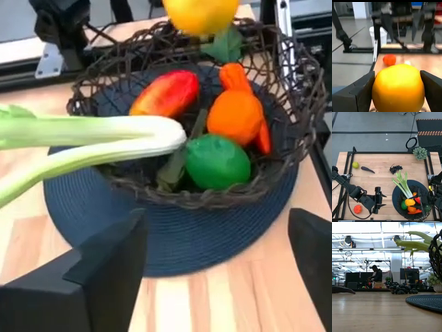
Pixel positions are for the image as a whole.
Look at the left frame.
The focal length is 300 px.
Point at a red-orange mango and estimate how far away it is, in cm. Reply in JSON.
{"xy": [164, 92], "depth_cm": 41.4}
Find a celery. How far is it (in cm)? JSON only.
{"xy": [34, 138], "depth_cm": 26.6}
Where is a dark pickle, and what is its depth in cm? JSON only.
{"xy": [173, 166], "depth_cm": 38.1}
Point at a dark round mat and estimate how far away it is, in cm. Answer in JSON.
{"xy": [173, 241], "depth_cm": 36.6}
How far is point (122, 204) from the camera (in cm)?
40.2
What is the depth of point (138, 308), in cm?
32.9
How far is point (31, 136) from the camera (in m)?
0.264
